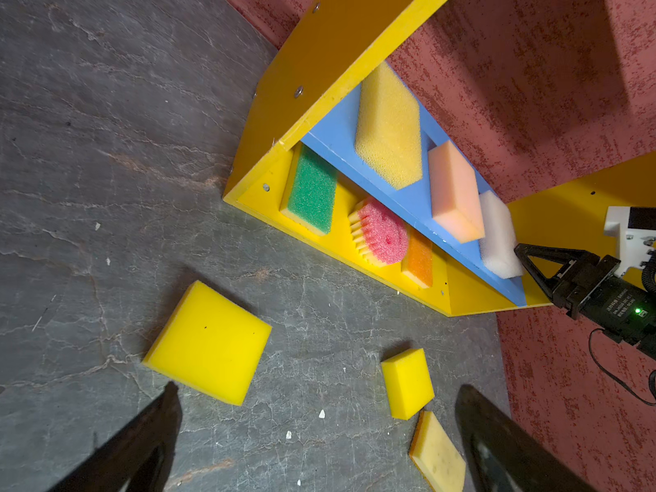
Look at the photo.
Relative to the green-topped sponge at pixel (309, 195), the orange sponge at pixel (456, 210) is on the right in the image.
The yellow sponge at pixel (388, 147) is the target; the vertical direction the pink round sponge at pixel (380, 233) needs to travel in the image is up.
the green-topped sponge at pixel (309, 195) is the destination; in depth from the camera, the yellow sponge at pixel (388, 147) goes farther
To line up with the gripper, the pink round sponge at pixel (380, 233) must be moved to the left in this image.
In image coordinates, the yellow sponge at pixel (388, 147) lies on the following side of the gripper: right.
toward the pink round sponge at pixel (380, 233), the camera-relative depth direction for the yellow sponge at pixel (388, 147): farther
